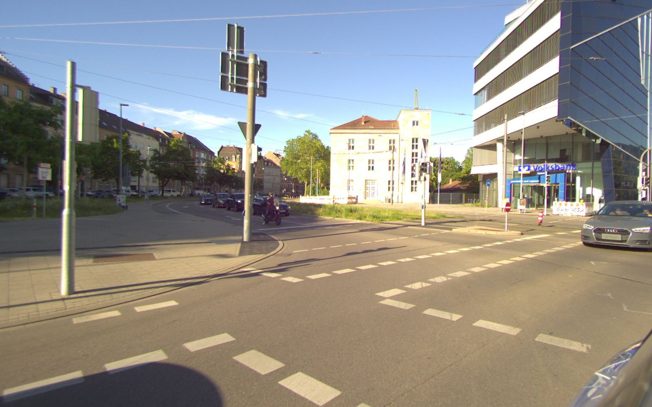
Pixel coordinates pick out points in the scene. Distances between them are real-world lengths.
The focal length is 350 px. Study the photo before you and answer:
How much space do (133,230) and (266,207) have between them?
7543 mm

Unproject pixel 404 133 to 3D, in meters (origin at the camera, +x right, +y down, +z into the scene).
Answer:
(13.38, -11.48, 60.36)

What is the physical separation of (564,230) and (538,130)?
90.1ft

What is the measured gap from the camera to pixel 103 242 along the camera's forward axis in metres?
10.6

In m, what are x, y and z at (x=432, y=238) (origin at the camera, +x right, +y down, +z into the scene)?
(3.87, 1.24, 12.99)

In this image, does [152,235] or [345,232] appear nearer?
[152,235]

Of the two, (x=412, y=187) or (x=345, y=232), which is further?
(x=412, y=187)

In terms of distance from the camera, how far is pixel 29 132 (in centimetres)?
4000

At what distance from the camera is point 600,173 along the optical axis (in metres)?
40.6

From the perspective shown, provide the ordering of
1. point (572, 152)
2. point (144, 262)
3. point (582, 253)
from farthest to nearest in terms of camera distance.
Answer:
1. point (572, 152)
2. point (582, 253)
3. point (144, 262)

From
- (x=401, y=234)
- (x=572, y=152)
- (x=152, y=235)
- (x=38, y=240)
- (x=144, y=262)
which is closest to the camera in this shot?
(x=144, y=262)

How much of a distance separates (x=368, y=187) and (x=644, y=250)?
53163 millimetres

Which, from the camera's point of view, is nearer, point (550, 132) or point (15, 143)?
point (15, 143)

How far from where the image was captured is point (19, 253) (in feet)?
27.0

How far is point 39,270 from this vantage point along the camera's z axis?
6890mm

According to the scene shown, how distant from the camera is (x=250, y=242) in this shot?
11706mm

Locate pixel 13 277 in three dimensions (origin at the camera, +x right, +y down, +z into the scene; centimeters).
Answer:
(-564, 128, 633)

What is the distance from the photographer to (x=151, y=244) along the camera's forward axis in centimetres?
1035

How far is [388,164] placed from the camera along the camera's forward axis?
62222 millimetres

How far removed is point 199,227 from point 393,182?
40023 mm

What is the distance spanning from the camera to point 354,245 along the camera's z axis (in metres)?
11.3

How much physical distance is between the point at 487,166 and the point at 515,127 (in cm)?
1066

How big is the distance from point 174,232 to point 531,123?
35.2m
